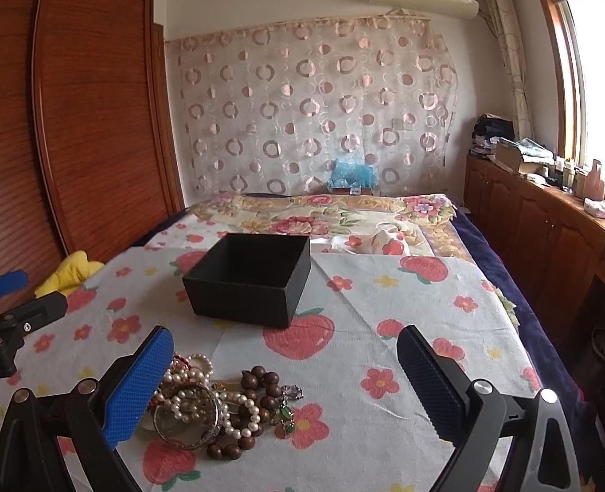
How far from the surface at (326, 323) is the surface at (266, 228)?
1: 0.95 meters
2: 2.04 meters
1
How far from the camera would you say the surface at (332, 186) is?
1: 2.02 meters
2: 0.97 meters
1
Now determine: the surface at (326, 323) or the surface at (137, 377), which is farther from the camera?
1: the surface at (137, 377)
2: the surface at (326, 323)
2
Looking at this photo, is the surface at (497, 147) or the surface at (491, 355) farther from where the picture was taken?
1: the surface at (497, 147)
2: the surface at (491, 355)
1
dist the surface at (332, 186) to the surface at (470, 215)?
1: 2.41 meters
2: 1.11 meters
3: 0.51 meters
4: 0.24 meters
2
Distance from camera to the surface at (266, 228): does it exceed 3 meters?
1: No
2: Yes
1
